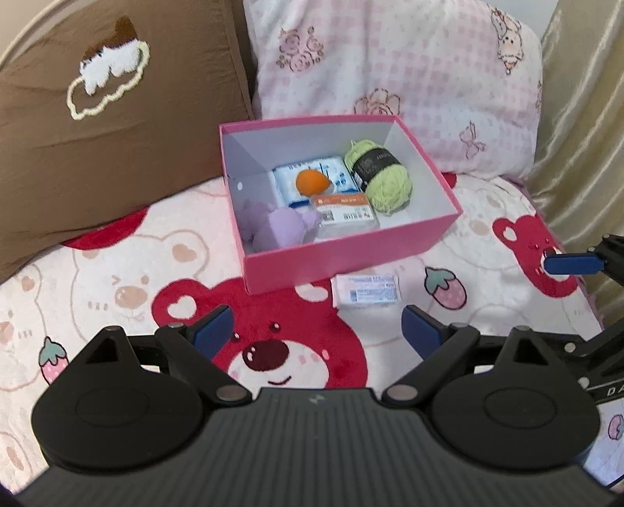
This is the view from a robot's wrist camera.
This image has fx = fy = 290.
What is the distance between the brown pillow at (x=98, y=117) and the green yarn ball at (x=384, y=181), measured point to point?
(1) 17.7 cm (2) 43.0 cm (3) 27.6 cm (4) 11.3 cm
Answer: (2)
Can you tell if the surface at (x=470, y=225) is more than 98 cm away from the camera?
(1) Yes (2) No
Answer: (2)
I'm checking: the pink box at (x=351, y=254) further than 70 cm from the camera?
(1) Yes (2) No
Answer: (2)
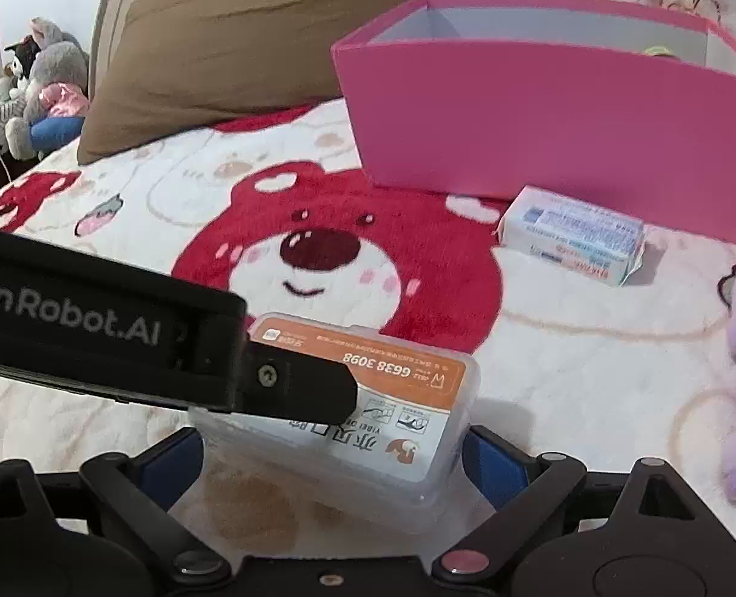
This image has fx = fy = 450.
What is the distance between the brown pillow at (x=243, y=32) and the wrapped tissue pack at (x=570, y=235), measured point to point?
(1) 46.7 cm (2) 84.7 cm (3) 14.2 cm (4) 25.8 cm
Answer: (1)
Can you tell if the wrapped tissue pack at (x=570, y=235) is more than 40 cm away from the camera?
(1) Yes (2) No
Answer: (2)
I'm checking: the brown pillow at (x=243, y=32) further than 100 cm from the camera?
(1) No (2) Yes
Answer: (1)
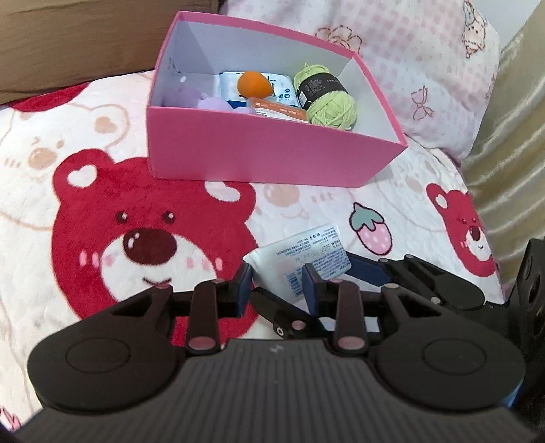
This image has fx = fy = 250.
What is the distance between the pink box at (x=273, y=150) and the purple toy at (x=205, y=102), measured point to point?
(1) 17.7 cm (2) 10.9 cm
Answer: (2)
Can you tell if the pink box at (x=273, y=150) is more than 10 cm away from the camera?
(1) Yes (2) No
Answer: (1)
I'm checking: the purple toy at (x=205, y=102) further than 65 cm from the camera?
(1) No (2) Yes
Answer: (1)
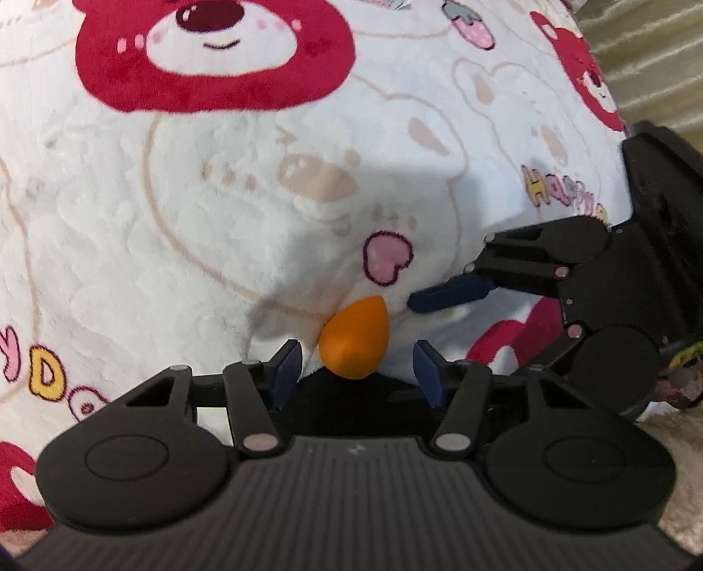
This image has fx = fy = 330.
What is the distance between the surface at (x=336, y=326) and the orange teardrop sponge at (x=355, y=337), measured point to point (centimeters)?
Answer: 1.3 cm.
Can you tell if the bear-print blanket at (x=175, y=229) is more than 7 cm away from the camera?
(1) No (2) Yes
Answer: (2)
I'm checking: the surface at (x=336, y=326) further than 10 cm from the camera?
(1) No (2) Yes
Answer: (2)
